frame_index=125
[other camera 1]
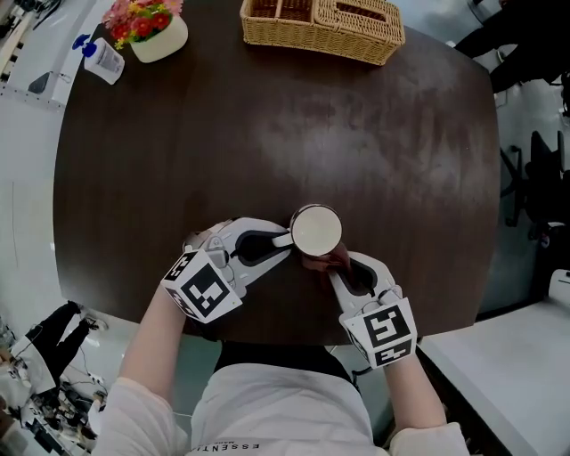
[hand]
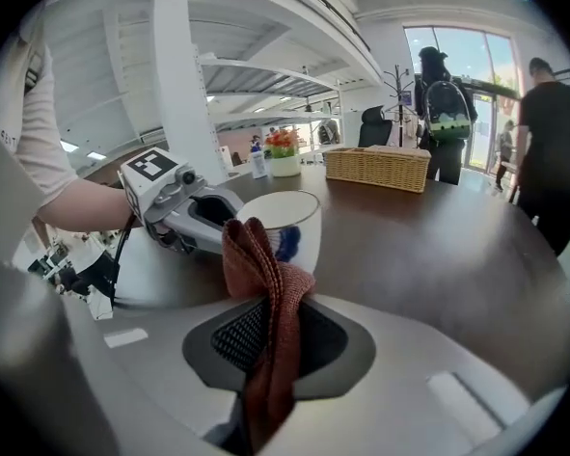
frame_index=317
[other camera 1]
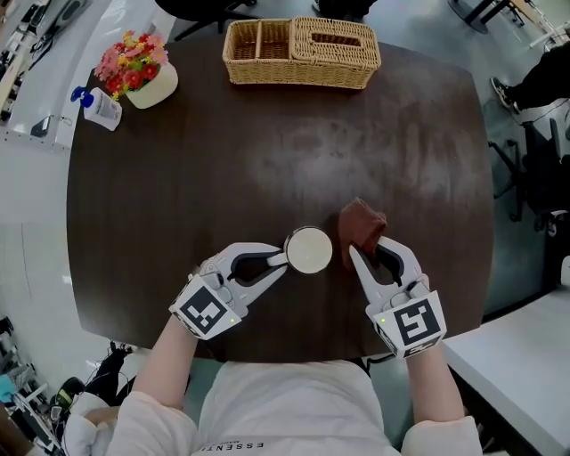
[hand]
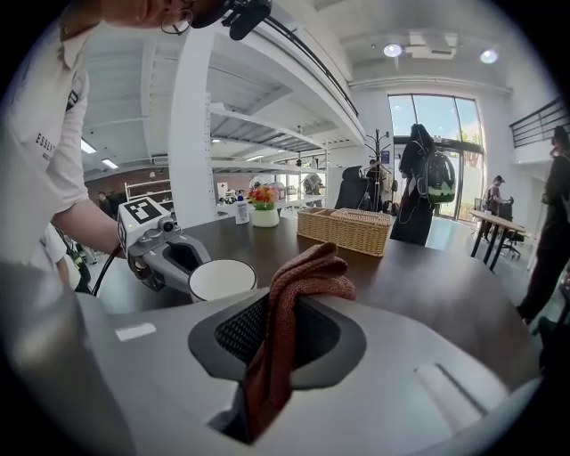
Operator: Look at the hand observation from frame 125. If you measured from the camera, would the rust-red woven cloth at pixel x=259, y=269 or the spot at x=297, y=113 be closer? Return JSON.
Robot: {"estimate": "rust-red woven cloth at pixel x=259, y=269"}
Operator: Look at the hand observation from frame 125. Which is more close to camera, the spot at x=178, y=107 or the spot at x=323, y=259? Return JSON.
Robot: {"estimate": "spot at x=323, y=259"}
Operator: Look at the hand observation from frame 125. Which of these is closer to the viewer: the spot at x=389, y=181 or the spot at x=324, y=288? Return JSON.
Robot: {"estimate": "spot at x=324, y=288"}
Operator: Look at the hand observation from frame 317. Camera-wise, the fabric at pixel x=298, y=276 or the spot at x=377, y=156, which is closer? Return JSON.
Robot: {"estimate": "fabric at pixel x=298, y=276"}
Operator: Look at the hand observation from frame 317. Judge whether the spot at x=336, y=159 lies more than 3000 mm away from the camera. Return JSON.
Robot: {"estimate": true}
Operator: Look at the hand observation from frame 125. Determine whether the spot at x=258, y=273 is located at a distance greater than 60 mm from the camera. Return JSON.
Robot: {"estimate": true}
